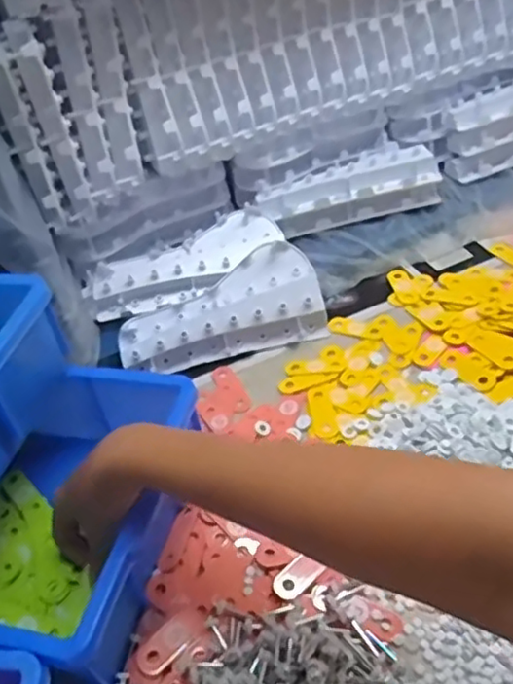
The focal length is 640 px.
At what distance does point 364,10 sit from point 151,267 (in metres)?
0.416

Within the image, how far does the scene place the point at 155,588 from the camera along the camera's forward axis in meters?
0.515

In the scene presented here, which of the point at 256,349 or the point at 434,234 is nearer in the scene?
the point at 256,349

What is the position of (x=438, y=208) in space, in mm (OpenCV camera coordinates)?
(235, -173, 834)

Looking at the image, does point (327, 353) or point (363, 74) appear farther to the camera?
point (363, 74)

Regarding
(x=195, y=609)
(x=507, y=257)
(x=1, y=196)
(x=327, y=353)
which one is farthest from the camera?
(x=507, y=257)

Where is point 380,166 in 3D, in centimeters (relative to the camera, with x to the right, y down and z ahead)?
(15.5, -22.0, 80.2)

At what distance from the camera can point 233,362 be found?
0.722m

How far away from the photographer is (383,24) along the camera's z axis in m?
0.798

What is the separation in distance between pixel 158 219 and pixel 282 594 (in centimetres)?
50.5

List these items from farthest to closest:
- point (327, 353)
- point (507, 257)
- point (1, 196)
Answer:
point (507, 257)
point (327, 353)
point (1, 196)

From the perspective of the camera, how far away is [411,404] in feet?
2.070

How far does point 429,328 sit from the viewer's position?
70.6 cm

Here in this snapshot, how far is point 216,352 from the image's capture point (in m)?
0.715

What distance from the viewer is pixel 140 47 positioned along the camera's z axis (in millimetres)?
693

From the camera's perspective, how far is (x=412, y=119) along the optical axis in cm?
90.2

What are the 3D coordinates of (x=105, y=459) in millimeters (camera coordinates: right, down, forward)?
(-105, 81, 443)

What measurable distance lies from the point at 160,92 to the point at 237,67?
0.335 feet

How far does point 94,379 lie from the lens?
0.595 meters

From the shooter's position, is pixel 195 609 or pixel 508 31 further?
pixel 508 31

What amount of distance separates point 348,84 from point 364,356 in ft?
1.183

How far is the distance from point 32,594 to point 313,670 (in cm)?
23.8

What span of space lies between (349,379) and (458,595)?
1.184 ft
